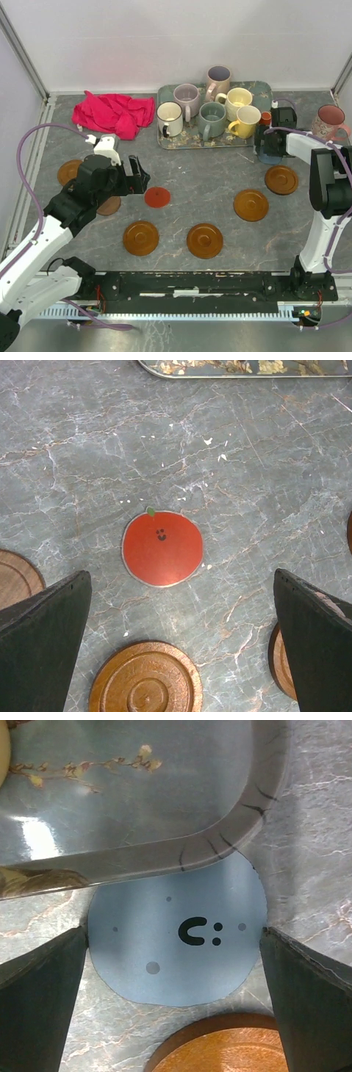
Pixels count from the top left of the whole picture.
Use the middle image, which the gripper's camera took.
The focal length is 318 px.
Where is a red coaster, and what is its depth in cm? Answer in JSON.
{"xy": [163, 549], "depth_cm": 33.1}
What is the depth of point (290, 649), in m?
0.124
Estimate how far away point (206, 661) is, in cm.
33.1
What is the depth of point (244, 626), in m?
0.350
